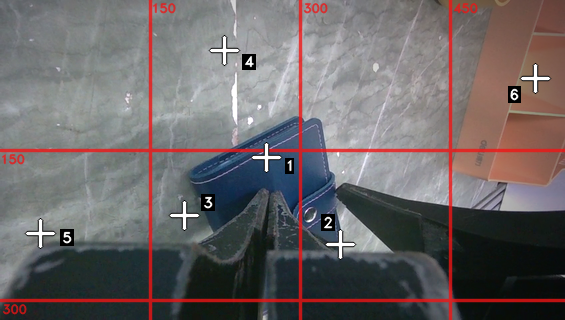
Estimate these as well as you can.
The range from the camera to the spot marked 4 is 132 mm.
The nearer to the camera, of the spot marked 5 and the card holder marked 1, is the spot marked 5.
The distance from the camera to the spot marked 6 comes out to 336 mm.
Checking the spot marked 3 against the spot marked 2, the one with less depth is the spot marked 3.
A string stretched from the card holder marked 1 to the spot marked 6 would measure 374 mm.
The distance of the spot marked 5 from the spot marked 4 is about 103 mm.
